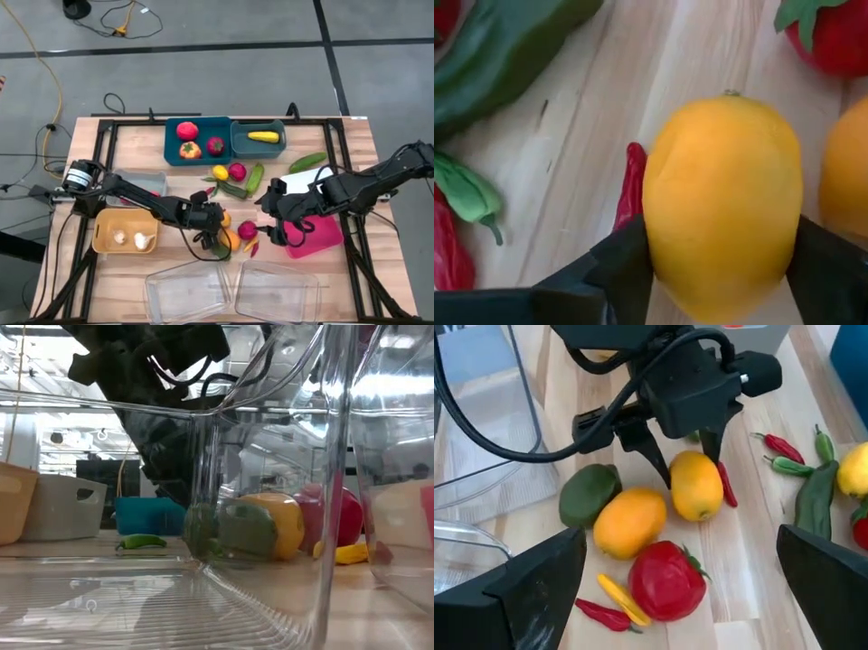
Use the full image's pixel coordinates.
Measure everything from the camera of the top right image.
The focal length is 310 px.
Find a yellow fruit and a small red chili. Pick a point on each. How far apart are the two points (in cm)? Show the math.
Yellow fruit: at (722, 206), depth ≈ 8.3 cm
Small red chili: at (631, 186), depth ≈ 13.2 cm
Difference across the image ≈ 3.4 cm
Depth difference = 13.2 − 8.3 = 4.9 cm
Straight-line distance = √(difference across the image² + depth difference²) = √(3.4² + 4.9²) = 6.0 cm
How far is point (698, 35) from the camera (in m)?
0.155
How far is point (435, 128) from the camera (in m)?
0.128
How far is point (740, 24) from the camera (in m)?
0.154
